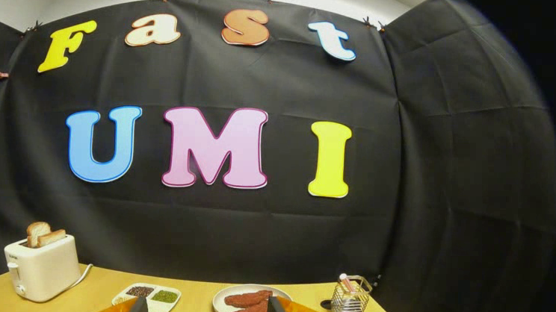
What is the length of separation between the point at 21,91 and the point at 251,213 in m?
1.263

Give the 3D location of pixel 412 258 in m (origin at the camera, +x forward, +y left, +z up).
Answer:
(0.709, -0.509, -0.368)

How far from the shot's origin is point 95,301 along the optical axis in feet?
1.148

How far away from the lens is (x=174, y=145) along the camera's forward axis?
736mm

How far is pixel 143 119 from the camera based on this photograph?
0.734m

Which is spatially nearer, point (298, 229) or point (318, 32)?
point (298, 229)

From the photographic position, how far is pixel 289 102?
84.5cm

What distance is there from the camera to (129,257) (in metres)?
0.635

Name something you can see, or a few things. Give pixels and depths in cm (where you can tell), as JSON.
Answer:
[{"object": "small wire basket", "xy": [350, 297]}, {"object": "white toaster", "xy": [42, 266], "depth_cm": 30.3}, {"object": "white divided dish", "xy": [152, 297]}]

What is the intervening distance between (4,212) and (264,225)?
3.758 ft

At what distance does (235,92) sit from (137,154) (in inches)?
16.10

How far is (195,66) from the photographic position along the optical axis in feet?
2.657

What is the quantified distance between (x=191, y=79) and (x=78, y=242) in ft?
2.627

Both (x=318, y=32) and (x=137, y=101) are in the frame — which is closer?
(x=137, y=101)

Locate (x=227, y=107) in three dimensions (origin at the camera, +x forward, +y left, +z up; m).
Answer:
(0.799, 0.159, 0.189)

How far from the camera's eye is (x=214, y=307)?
393mm

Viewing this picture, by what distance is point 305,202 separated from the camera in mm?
786

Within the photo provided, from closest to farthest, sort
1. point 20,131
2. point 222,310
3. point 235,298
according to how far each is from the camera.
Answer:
point 222,310 → point 235,298 → point 20,131
